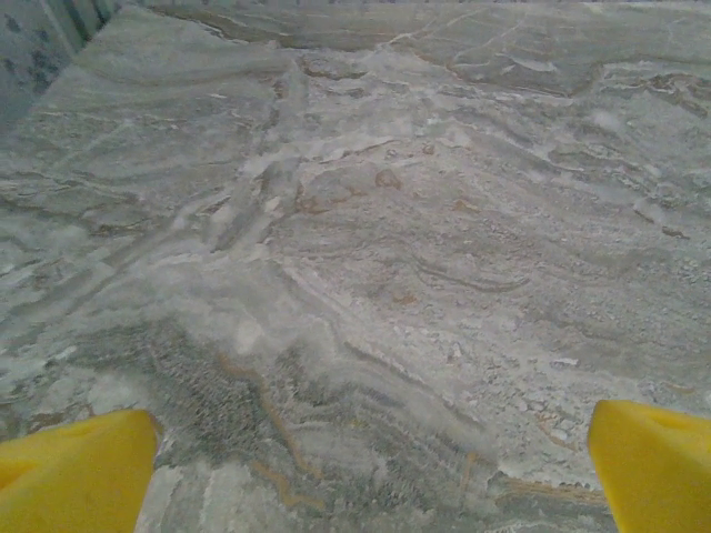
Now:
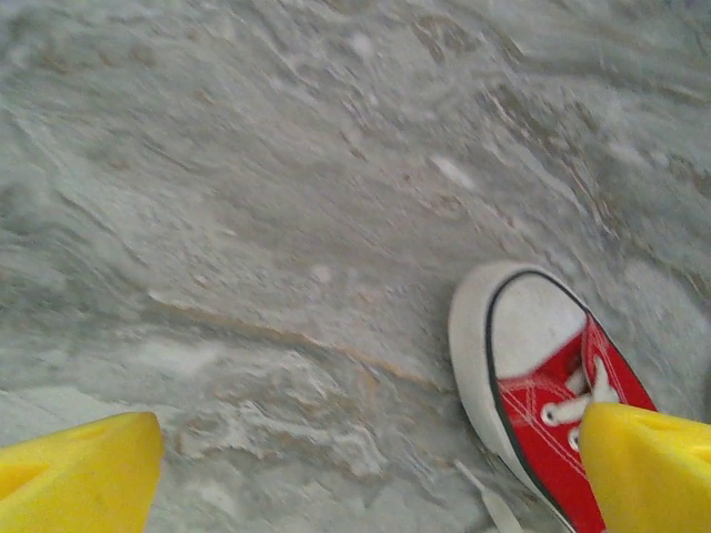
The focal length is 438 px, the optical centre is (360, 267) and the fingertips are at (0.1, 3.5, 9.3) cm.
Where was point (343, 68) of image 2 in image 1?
[600, 146]
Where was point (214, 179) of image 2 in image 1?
[518, 295]
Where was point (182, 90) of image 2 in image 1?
[441, 204]
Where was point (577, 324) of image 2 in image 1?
out of view
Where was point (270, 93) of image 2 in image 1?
[534, 188]
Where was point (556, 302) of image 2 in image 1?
out of view
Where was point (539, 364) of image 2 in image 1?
out of view
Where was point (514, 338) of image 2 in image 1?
out of view
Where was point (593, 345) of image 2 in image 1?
out of view
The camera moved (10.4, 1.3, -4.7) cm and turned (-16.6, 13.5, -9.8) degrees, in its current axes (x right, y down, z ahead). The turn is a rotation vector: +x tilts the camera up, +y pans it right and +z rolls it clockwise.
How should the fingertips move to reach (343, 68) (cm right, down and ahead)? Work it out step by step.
In image 1: (600, 146)
Lens distortion: small
Corrected for the turn = (600, 146) rotated by (16.6, -13.5, 9.8) degrees = (525, 52)
Disparity in x = 525 - 343 = 182 px
Pixels from centre = 525 - 360 = 165 px
Depth = (focal length * move right - pixels from centre * move ahead) / disparity = (438 * 10.4 - 165 * (-4.7)) / 182 = (4555.2 - (-775.5)) / 182 = 5330.7 / 182 = 29.3 cm
Right of the camera = (x - centre x) * depth / focal length = (343 - 360) * 29.3 / 438 = -1.1 cm
Down from the camera = (y - centre y) * depth / focal length = (68 - 267) * 29.3 / 438 = -13.3 cm
From the fingertips = (right, down, depth) - fingertips = (-1.1, -13.3, 29.3) - (0.1, 3.5, 9.3) = (-1.2, -16.8, 20.0) cm
Between the fingers? no
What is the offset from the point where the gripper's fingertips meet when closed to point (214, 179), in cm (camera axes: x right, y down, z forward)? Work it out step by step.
In image 1: (518, 295)
Lens distortion: small
Corrected for the turn = (518, 295) rotated by (16.6, -13.5, 9.8) degrees = (414, 186)
Disparity in x = 414 - 214 = 200 px
Pixels from centre = 414 - 360 = 54 px
Depth = (focal length * move right - pixels from centre * move ahead) / disparity = (438 * 10.4 - 54 * (-4.7)) / 200 = (4555.2 - (-253.8)) / 200 = 4809 / 200 = 24.0 cm
Right of the camera = (x - centre x) * depth / focal length = (214 - 360) * 24.0 / 438 = -8.0 cm
Down from the camera = (y - centre y) * depth / focal length = (179 - 267) * 24.0 / 438 = -4.8 cm
From the fingertips = (right, down, depth) - fingertips = (-8.0, -4.8, 24.0) - (0.1, 3.5, 9.3) = (-8.1, -8.3, 14.7) cm
Between the fingers? no
